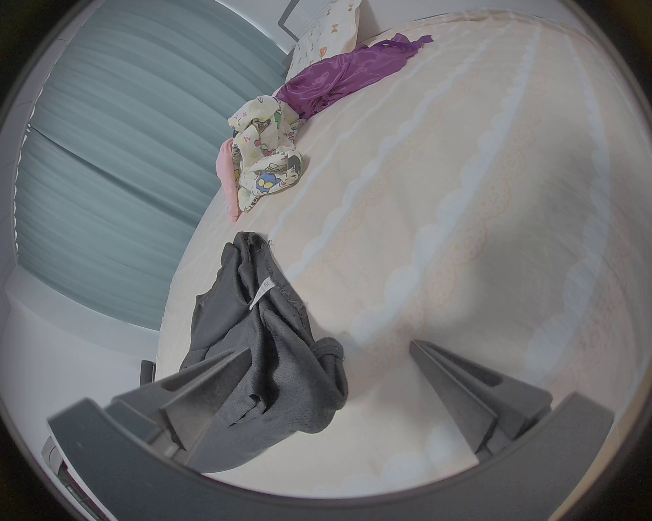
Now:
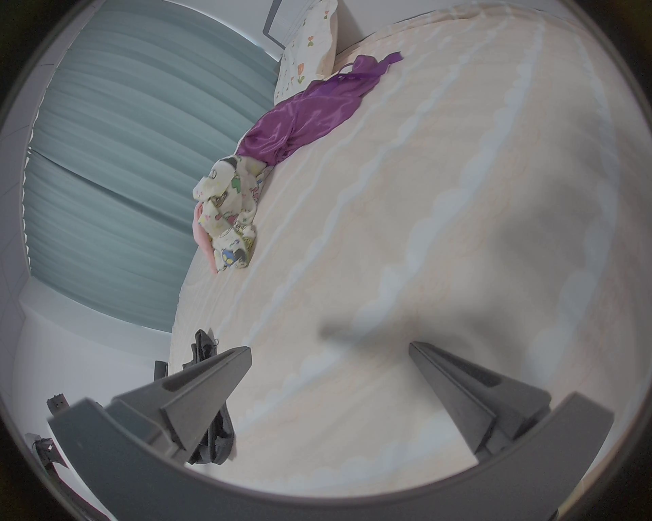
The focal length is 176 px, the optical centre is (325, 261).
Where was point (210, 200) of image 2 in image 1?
[252, 125]
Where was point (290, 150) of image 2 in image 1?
[331, 100]
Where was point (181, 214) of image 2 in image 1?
[178, 201]
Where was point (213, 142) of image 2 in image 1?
[217, 127]
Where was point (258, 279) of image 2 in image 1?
[325, 176]
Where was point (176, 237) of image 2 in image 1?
[172, 227]
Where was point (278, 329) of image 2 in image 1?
[386, 187]
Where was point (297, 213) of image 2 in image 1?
[369, 118]
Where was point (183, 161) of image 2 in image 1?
[185, 146]
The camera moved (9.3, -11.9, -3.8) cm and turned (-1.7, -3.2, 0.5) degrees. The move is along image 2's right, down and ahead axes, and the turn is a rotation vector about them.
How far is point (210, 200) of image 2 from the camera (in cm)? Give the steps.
Match in image 1: (252, 125)
Lens distortion: too large to triangulate
Estimated depth ≈ 26.4 cm
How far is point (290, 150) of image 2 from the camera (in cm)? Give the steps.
Match in image 1: (331, 100)
Lens distortion: too large to triangulate
Estimated depth ≈ 30.7 cm
